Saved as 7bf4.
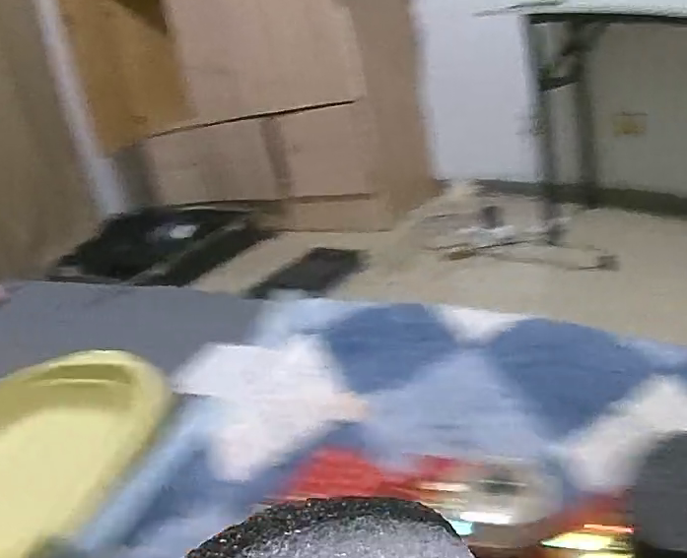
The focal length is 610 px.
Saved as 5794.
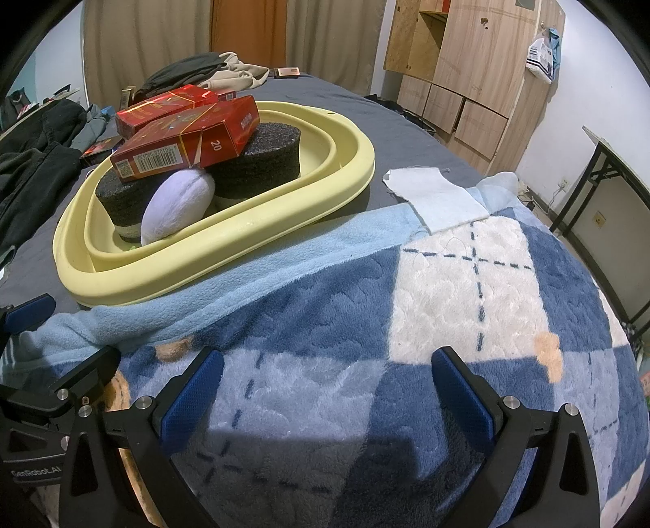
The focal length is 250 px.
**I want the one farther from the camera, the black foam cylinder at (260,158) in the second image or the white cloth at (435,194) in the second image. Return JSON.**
{"result": "white cloth"}

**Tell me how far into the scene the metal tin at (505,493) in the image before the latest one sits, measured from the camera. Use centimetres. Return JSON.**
{"result_cm": 25}

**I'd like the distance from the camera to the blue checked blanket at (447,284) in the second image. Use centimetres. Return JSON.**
{"result_cm": 12}

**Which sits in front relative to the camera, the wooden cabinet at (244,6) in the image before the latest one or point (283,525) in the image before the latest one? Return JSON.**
{"result": "point (283,525) in the image before the latest one"}

